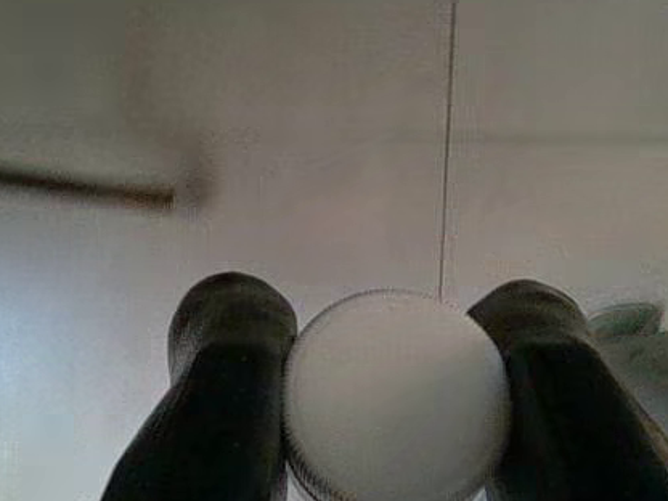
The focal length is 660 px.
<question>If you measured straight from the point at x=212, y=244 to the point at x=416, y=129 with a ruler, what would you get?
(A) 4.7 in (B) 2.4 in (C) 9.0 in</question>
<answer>C</answer>
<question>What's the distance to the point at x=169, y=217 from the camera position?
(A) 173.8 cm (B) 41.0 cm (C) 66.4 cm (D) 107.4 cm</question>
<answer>C</answer>
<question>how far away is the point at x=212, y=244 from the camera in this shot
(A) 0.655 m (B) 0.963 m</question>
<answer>A</answer>
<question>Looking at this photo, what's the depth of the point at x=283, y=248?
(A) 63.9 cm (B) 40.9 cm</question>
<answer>A</answer>
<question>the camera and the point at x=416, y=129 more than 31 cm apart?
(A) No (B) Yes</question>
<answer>B</answer>
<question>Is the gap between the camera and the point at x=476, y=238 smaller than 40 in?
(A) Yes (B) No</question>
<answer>A</answer>
